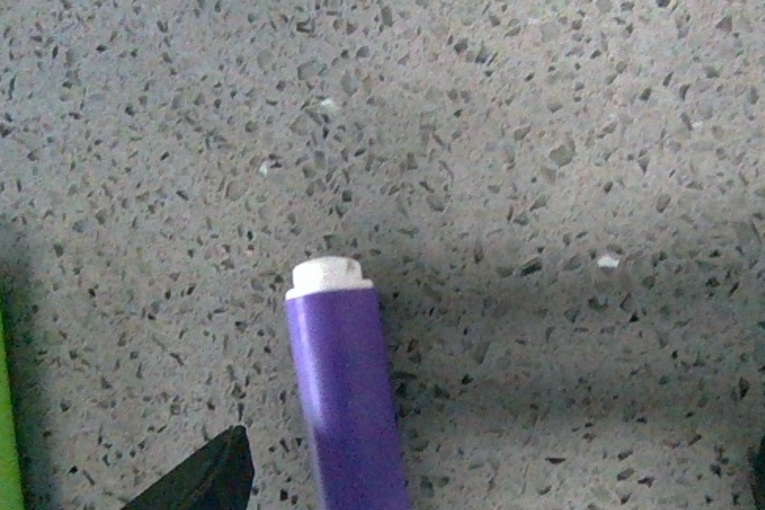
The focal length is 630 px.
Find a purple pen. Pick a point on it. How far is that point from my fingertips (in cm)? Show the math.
Where the fingertips would meet: at (493, 454), depth ≈ 10.2 cm
Purple pen: at (333, 306), depth ≈ 9.7 cm
Forward = object depth − fingertip depth = 9.7 − 10.2 = -0.5 cm
Right of the fingertips ≈ -2.5 cm
Down from the fingertips ≈ -2.4 cm
Straight-line distance = √(forward² + right² + down²) = √((-0.5)² + (-2.5)² + (-2.4)²) = 3.5 cm
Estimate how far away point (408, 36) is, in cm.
10.9
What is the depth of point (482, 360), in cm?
10.7
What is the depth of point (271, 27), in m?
0.11
